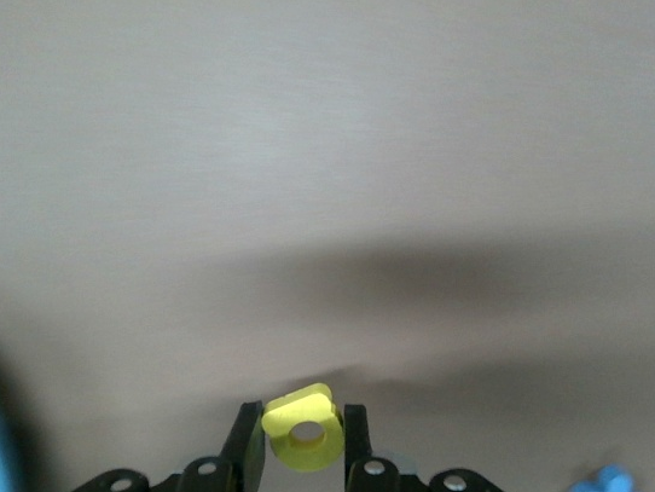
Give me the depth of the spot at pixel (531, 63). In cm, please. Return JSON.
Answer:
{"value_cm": 17.4}
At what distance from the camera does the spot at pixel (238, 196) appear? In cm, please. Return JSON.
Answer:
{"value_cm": 18.5}
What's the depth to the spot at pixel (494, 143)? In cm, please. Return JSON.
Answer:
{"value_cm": 17.8}
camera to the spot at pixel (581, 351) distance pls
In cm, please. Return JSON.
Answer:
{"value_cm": 18.4}
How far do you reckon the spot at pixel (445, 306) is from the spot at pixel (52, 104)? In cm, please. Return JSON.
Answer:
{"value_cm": 17.5}
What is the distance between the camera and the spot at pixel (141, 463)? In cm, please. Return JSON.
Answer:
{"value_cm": 19.9}
